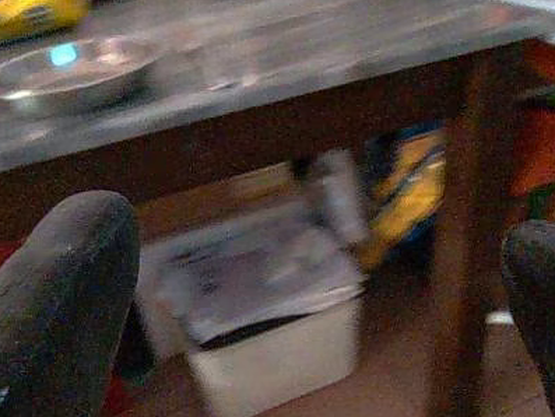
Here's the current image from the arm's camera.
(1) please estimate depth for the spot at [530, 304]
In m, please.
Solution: It's roughly 0.09 m from the lens.
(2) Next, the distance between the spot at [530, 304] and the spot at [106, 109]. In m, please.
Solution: Around 0.42 m, point to point.
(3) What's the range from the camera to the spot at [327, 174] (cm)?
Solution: About 109 cm.
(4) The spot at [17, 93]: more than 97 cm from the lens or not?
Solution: no
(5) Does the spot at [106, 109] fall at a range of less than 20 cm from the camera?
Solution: no
